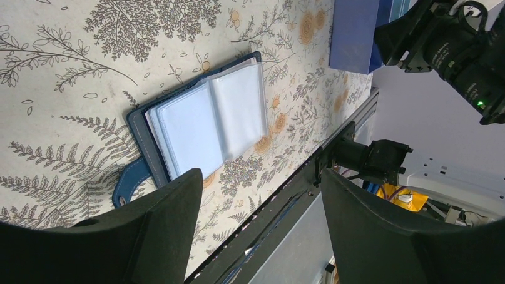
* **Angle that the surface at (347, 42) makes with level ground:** 86 deg
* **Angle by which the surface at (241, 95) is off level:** 2 deg
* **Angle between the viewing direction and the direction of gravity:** 55 deg
